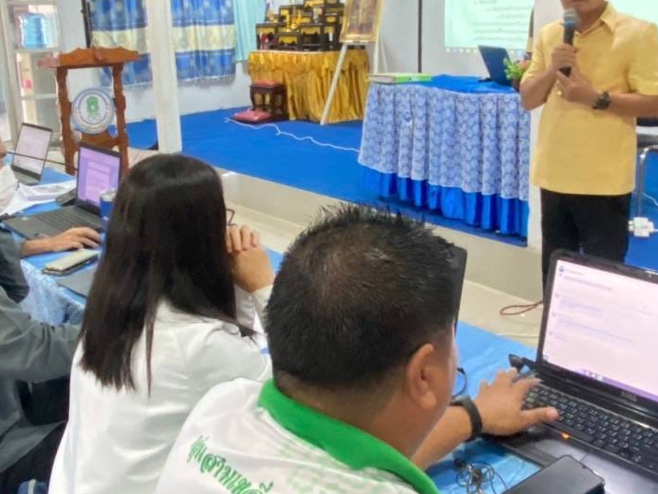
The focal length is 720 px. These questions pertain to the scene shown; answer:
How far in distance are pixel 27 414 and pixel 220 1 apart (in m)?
7.61

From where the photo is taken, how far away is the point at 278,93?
25.7ft

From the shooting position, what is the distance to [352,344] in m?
0.70

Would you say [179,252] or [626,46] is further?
[626,46]

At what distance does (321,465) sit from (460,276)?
1.96ft

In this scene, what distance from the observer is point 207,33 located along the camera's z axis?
8.60 m

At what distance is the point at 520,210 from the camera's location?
3888 mm

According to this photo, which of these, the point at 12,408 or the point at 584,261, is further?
the point at 12,408

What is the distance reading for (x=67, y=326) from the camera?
1.63 meters

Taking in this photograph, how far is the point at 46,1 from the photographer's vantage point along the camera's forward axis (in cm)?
720

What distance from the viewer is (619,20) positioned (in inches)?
84.8

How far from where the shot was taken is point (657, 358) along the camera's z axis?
114cm

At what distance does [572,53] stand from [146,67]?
6823 millimetres

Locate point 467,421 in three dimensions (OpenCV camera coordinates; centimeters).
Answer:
(21, 26, 113)

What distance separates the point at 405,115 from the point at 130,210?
3328mm

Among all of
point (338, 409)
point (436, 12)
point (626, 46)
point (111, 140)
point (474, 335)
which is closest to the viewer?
point (338, 409)

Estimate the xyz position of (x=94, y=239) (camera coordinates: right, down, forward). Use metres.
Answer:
(-0.74, -0.03, 2.26)

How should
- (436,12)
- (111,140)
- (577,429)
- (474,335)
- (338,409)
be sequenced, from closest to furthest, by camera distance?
1. (338,409)
2. (577,429)
3. (474,335)
4. (111,140)
5. (436,12)

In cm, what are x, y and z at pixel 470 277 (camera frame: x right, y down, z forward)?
(71, 15, 365)

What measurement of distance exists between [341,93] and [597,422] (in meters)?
6.71

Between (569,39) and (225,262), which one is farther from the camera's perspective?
(569,39)

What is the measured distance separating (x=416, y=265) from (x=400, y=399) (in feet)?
0.44

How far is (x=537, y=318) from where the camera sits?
121 inches
